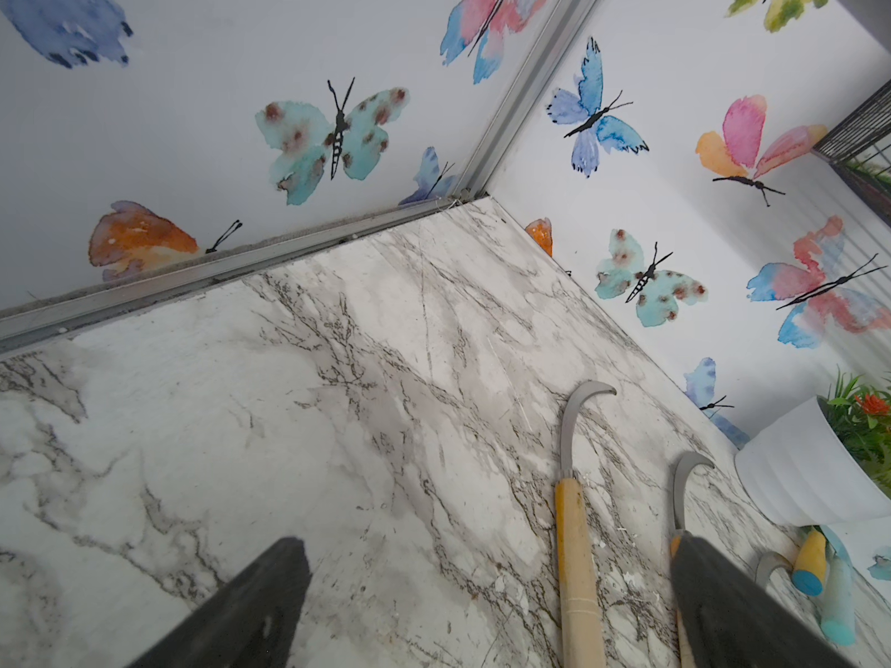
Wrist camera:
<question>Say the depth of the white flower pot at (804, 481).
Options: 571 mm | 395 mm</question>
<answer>395 mm</answer>
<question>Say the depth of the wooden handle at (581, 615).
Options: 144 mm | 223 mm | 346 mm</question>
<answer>223 mm</answer>
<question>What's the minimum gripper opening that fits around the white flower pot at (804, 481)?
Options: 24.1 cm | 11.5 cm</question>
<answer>11.5 cm</answer>
